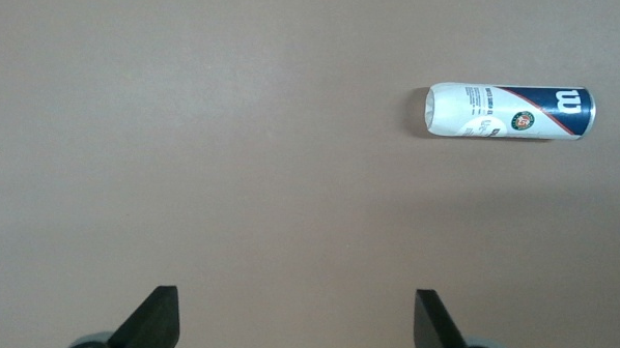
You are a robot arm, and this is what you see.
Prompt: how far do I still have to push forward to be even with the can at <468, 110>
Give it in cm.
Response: 38.5

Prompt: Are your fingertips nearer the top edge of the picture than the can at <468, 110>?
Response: no

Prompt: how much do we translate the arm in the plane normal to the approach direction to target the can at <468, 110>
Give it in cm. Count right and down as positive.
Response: +20.5, -9.7

